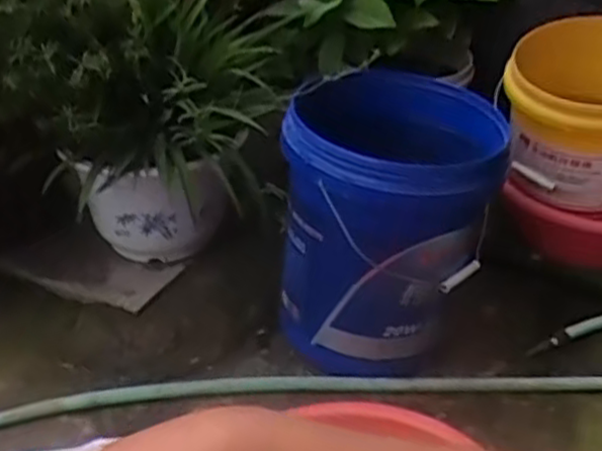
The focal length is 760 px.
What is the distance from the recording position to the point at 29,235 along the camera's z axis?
1257mm

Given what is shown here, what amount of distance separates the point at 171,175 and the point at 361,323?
1.179 feet

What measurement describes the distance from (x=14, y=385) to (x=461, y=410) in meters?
0.649

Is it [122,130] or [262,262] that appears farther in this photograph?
[262,262]

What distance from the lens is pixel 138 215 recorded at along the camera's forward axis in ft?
3.965

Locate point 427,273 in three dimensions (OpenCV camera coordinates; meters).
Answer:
(0.168, 0.064, 1.009)

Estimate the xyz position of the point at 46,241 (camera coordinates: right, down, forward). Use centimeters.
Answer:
(-42.8, 2.6, 125.8)

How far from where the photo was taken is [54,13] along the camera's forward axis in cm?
108.4

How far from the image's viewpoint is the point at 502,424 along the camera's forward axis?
1.044m

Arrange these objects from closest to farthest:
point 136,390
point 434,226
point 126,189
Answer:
point 434,226 < point 136,390 < point 126,189

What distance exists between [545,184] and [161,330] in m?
0.630

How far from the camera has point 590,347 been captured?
3.843 ft

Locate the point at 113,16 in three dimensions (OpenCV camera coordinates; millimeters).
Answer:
(-279, -312, 1120)

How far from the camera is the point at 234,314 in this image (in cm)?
116.2

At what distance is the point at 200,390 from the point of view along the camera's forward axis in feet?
3.544

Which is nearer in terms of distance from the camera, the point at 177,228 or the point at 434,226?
the point at 434,226

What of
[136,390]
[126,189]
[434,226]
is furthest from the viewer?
[126,189]

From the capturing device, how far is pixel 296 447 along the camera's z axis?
0.286m

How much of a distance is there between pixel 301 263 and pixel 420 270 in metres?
0.173

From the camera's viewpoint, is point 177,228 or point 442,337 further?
point 177,228

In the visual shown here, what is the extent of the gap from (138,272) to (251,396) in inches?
11.71

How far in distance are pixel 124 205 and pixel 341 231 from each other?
39.9cm

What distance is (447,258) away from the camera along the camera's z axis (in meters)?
1.008
